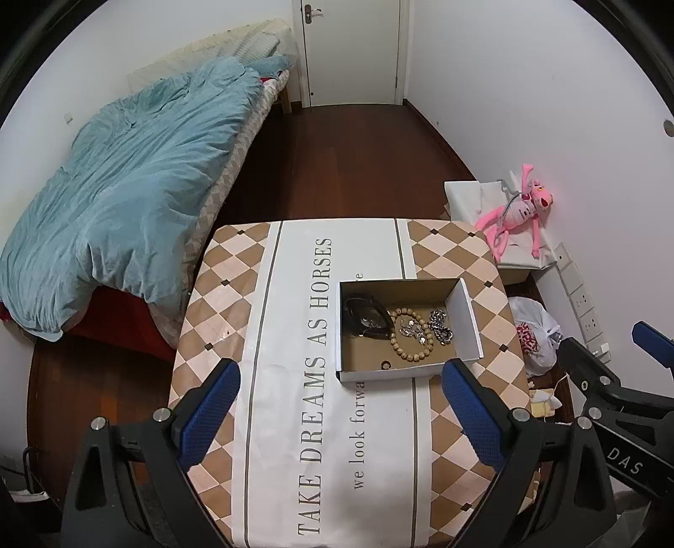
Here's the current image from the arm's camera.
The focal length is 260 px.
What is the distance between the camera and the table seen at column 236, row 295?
approx. 418 mm

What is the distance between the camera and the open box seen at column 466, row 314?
approx. 325 mm

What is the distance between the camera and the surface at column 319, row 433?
approx. 303 mm

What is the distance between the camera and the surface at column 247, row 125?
approx. 832 mm

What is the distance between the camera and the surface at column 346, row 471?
approx. 275 mm

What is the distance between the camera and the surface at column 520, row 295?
approx. 852 mm

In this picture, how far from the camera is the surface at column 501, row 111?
approx. 794 mm

